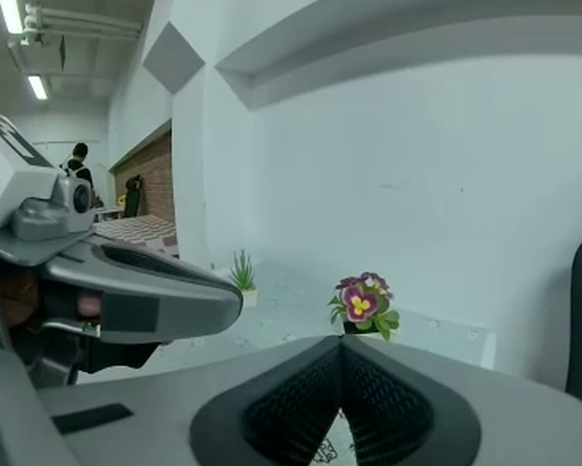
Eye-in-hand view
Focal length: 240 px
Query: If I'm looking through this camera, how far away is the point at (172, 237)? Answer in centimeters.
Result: The camera is 141.9 centimeters from the point at (172, 237).
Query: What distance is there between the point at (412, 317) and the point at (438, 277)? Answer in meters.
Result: I get 0.110 meters.
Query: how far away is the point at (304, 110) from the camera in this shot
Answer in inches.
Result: Around 27.3 inches.
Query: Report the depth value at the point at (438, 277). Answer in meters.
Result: The camera is 0.480 meters from the point at (438, 277).
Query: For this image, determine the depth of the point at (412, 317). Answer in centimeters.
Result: The depth is 48.0 centimeters.
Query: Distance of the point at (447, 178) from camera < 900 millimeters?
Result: Yes.
